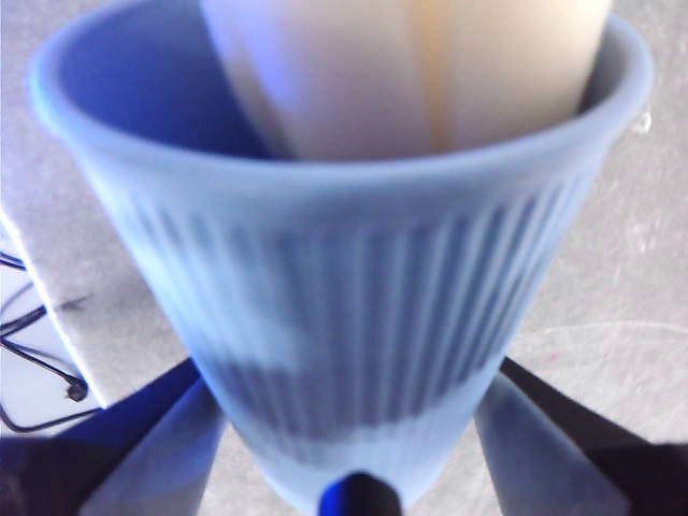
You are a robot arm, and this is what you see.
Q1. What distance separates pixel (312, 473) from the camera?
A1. 0.092 metres.

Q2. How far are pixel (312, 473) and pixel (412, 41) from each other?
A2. 0.093 metres.

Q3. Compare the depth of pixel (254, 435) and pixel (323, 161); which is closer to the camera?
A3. Pixel (254, 435).

